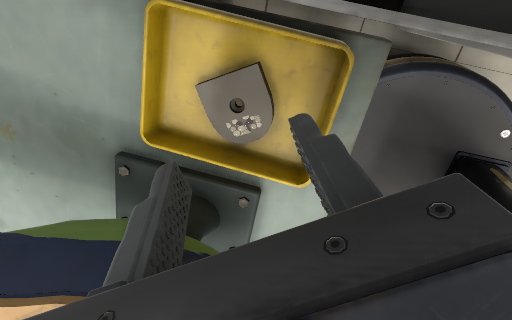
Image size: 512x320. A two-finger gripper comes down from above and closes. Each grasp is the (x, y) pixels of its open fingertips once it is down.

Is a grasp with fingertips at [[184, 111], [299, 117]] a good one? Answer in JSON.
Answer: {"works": true}

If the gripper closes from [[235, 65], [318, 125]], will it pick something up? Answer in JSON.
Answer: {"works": false, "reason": "blocked"}

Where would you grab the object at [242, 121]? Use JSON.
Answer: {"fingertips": [[199, 114], [284, 99]]}

